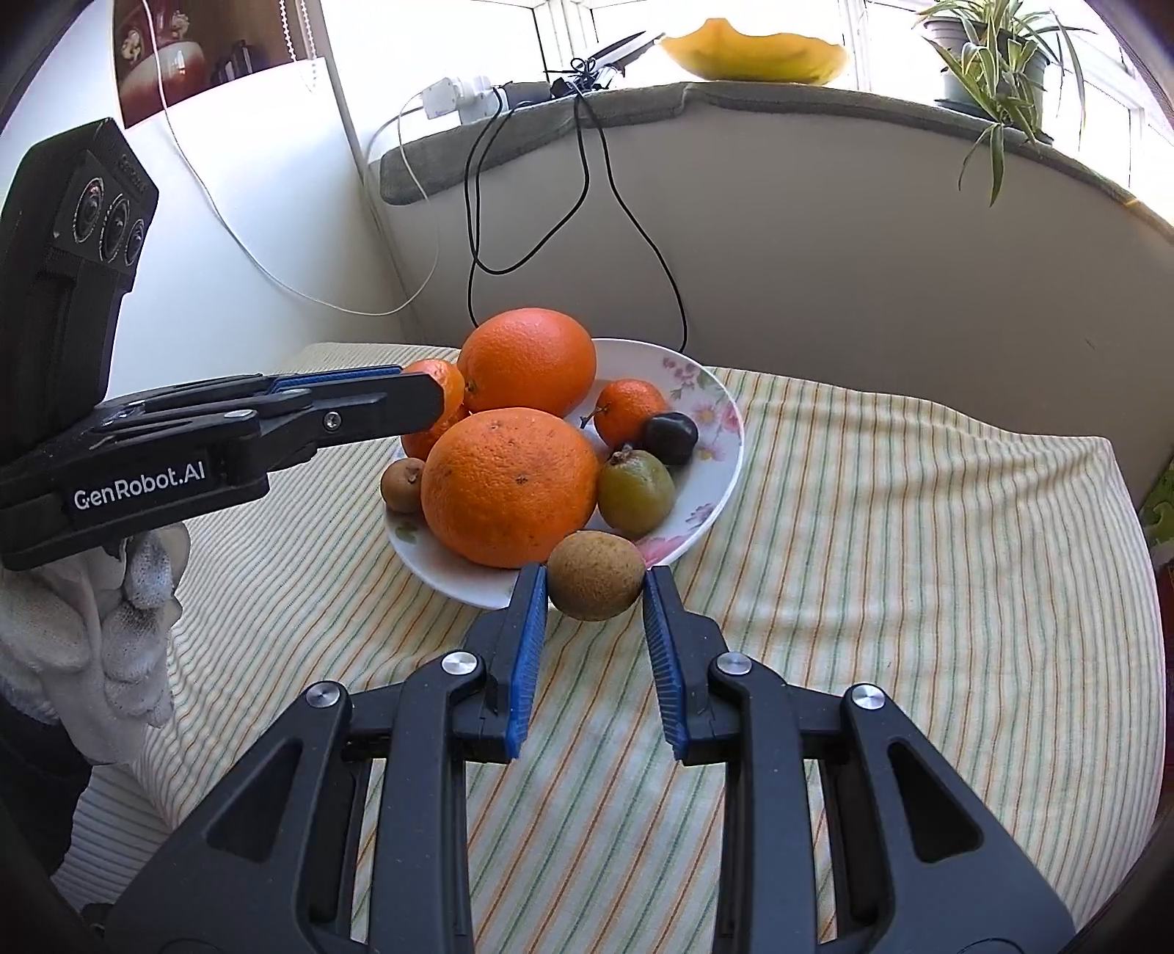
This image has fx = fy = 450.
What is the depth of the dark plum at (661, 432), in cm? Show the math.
Physical size ~ 2.6 cm
Endpoints: (642, 423), (694, 449)
Size in the image = sqrt((694 - 642)**2 + (449 - 423)**2) = 58 px
Depth = focal length * physical size / size in the image = 450 * 2.6 / 58 = 20.2 cm
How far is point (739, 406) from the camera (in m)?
0.251
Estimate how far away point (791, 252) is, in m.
0.361
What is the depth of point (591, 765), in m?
0.133
